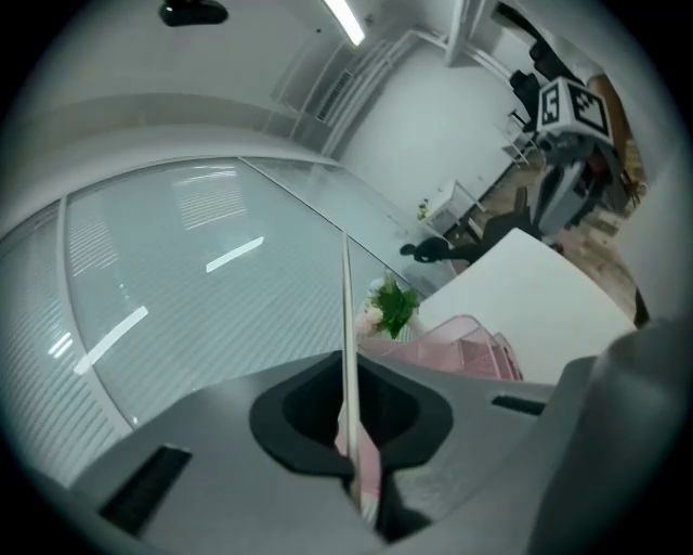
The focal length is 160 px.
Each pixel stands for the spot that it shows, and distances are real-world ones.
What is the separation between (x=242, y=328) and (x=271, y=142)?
220.2cm

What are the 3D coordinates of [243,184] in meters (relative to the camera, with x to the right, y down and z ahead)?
(-0.544, -0.490, 0.720)

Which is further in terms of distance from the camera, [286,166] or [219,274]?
[286,166]

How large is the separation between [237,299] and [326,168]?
219.3 cm

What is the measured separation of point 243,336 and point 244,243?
0.32 meters

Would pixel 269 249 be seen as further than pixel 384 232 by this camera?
No

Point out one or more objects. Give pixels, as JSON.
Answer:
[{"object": "notebook", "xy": [347, 324]}, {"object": "organizer", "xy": [468, 349]}]

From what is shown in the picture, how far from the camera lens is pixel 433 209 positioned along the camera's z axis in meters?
2.05

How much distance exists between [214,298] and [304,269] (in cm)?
31.0

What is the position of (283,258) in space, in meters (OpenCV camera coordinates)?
(-0.222, -0.065, 0.559)

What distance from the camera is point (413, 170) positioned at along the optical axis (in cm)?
255.7

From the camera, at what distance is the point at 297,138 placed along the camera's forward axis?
7.476 ft

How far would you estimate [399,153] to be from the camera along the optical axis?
8.165 feet

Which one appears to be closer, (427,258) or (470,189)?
(427,258)

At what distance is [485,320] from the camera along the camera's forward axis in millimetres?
418

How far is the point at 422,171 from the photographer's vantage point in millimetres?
2511

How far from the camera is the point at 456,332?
22.7cm

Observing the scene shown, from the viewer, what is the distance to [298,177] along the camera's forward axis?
3.921ft
